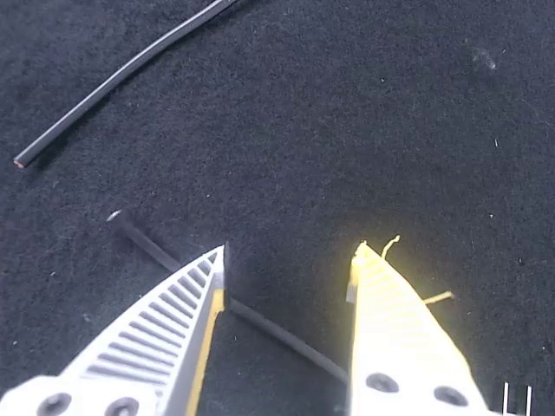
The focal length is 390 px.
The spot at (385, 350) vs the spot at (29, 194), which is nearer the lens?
The spot at (385, 350).
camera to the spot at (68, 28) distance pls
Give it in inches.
Around 6 inches.
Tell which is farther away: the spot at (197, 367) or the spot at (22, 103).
The spot at (22, 103).
